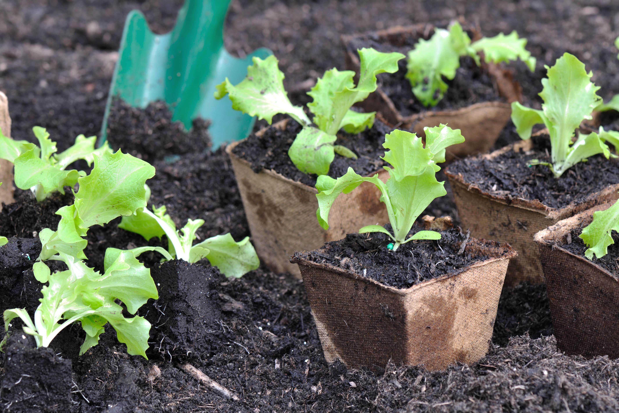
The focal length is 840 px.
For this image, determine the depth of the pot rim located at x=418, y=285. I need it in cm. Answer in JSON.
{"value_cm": 35.3}
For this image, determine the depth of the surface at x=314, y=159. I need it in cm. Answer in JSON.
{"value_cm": 43.0}
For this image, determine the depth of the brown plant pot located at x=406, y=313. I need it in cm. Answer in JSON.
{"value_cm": 35.4}
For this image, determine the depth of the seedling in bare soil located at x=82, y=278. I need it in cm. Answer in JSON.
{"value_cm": 35.5}
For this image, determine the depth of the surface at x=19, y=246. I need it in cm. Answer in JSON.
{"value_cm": 38.1}
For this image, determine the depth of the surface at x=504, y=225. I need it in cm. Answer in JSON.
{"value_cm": 43.5}
